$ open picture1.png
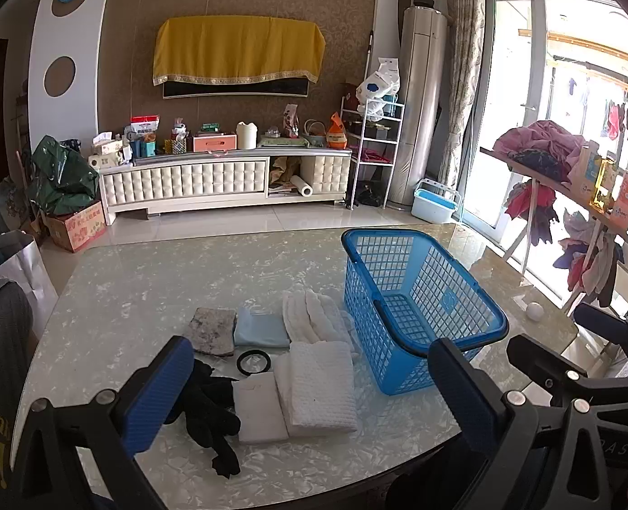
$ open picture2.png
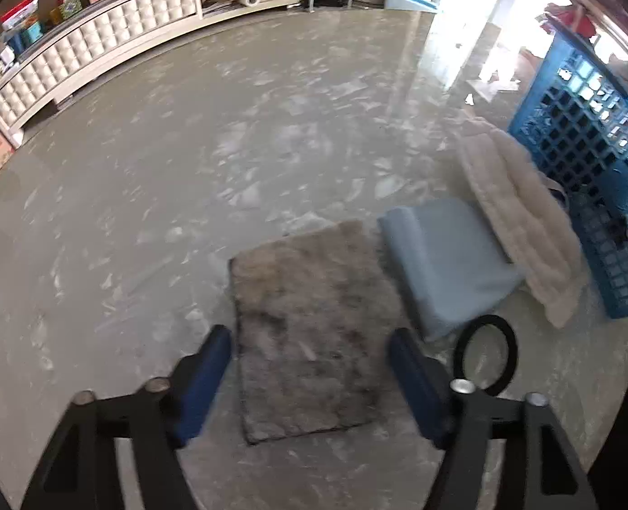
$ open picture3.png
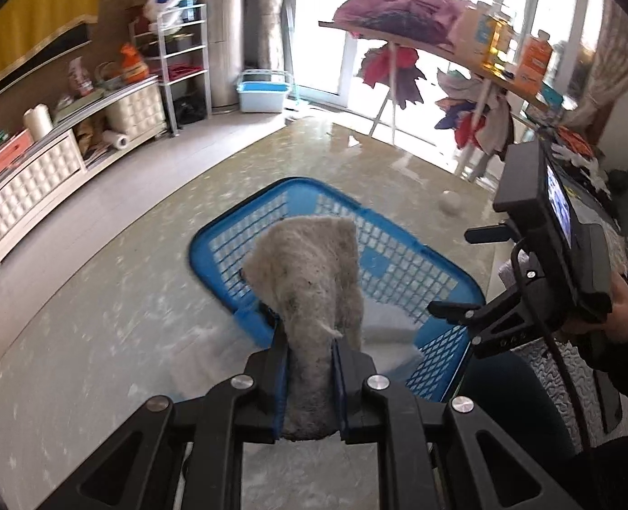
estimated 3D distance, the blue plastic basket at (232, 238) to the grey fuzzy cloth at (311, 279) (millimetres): 196
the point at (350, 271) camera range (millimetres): 136
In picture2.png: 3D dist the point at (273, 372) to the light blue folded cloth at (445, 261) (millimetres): 106
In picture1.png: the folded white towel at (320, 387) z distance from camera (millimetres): 306
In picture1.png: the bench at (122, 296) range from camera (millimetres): 442
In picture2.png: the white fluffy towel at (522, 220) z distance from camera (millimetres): 147
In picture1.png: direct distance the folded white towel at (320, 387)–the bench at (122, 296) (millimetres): 409
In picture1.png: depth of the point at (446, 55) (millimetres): 1577
